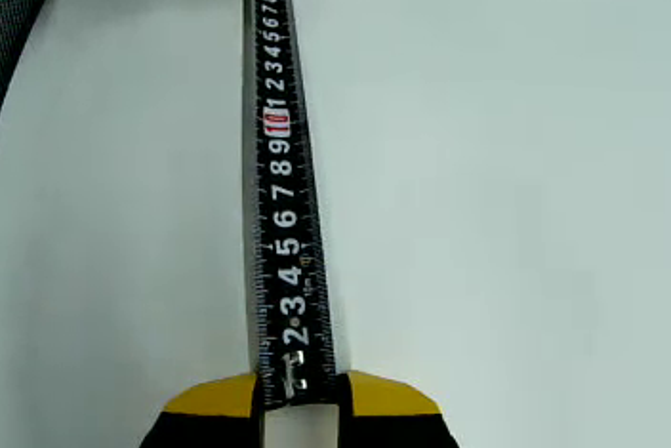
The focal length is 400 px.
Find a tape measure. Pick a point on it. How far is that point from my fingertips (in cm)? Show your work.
Where the fingertips would meet: pixel (314, 357), depth ≈ 12.5 cm
Tape measure: pixel (294, 347), depth ≈ 11.2 cm
Ahead = object depth − fingertip depth = 11.2 − 12.5 = -1.3 cm
Right of the fingertips ≈ -0.6 cm
Down from the fingertips ≈ -1.0 cm
Straight-line distance = √(ahead² + right² + down²) = √((-1.3)² + (-0.6)² + (-1.0)²) = 1.7 cm
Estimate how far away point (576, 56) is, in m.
0.186
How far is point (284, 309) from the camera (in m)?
0.118
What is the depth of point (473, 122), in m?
0.168
